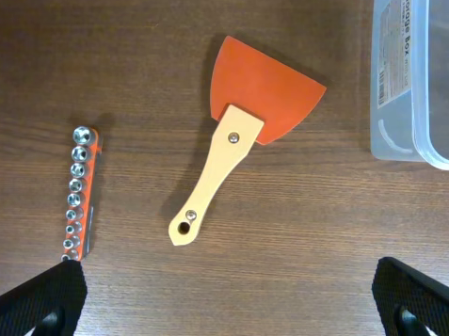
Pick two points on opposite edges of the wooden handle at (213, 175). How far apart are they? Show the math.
Real size ≈ 12.7 cm
Edges: (176, 245), (247, 113)
Size in the image = sqrt((247 - 176)^2 + (245 - 113)^2) = 150 px
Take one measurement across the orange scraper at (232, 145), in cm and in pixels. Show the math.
Real size ≈ 17.9 cm
Edges: (180, 245), (277, 61)
Size in the image = sqrt((277 - 180)^2 + (245 - 61)^2) = 208 px
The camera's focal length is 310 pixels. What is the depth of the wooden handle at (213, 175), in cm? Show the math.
Distance from the camera = focal length * real size / size in the image = 310 * 12.7 / 150 = 26.2 cm
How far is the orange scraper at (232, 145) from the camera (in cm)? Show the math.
Distance from the camera = focal length * real size / size in the image = 310 * 17.9 / 208 = 26.7 cm
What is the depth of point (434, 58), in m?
0.271
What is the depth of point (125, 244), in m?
0.278
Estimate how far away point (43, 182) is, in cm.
28.4
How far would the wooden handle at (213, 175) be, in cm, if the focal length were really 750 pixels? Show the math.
Distance from the camera = focal length * real size / size in the image = 750 * 12.7 / 150 = 63.5 cm
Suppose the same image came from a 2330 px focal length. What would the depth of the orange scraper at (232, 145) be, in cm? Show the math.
Distance from the camera = focal length * real size / size in the image = 2330 * 17.9 / 208 = 200.5 cm
